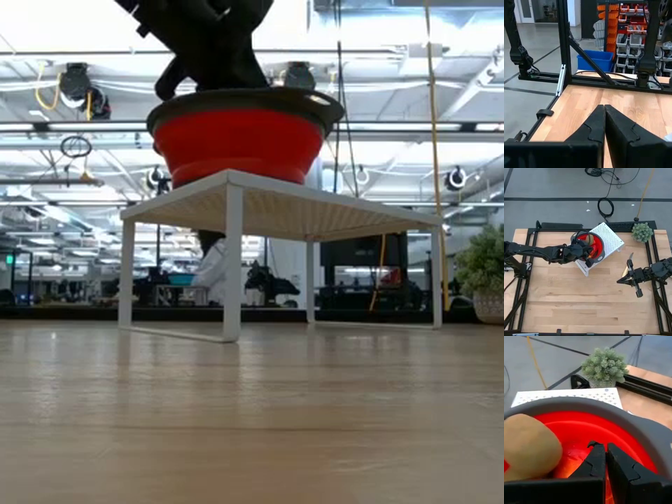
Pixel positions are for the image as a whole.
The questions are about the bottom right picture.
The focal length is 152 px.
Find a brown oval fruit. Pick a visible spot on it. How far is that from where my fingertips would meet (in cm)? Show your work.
Where the fingertips would meet: pixel (605, 448), depth: about 11.0 cm
Brown oval fruit: pixel (528, 445), depth: about 12.1 cm
Forward = object depth - fingertip depth = 12.1 - 11.0 = 1.1 cm
Right of the fingertips: about -6.1 cm
Down from the fingertips: about 0.1 cm
Straight-line distance = sqrt(forward^2 + right^2 + down^2) = sqrt(1.1^2 + (-6.1)^2 + 0.1^2) = 6.2 cm
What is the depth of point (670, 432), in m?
0.143
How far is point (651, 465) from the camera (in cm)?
13.7
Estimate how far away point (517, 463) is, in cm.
12.0
